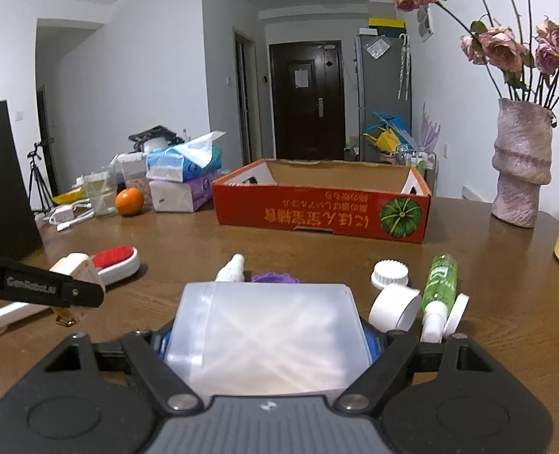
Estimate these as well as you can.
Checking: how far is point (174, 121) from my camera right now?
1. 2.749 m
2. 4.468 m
1. 2.749 m
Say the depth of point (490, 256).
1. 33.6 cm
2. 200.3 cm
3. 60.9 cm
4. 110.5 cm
1. 33.6 cm
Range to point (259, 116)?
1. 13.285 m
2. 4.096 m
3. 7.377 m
2. 4.096 m
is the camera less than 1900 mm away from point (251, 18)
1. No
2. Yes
1. No
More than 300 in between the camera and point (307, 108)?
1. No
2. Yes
1. No
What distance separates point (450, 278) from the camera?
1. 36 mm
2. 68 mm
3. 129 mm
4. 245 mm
4. 245 mm
